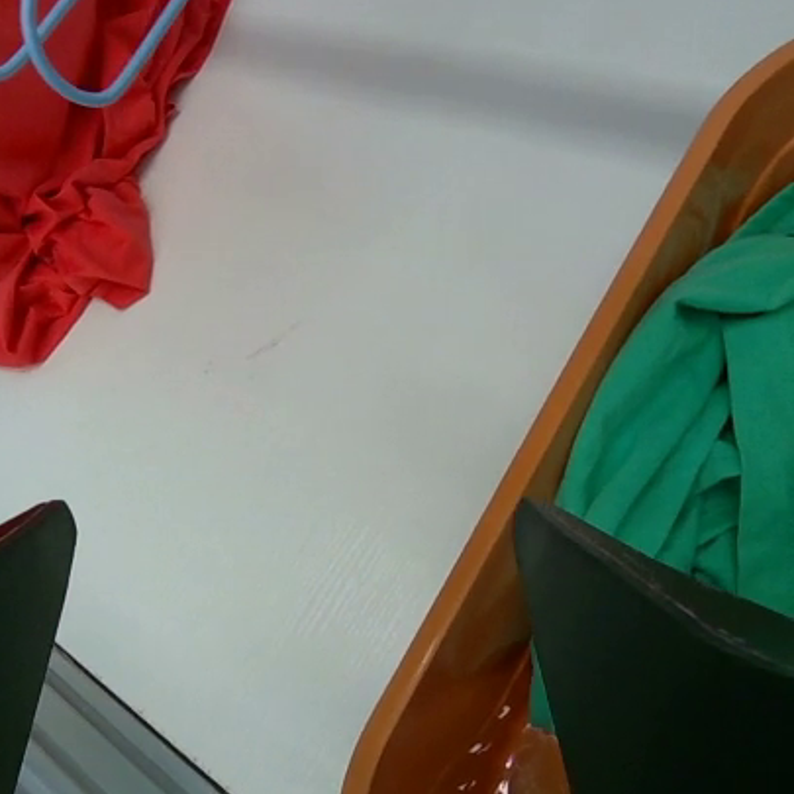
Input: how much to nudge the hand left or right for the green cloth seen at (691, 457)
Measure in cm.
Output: Something like 13.4 centimetres to the right.
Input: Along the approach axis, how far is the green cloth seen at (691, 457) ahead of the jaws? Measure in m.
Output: 0.075 metres.
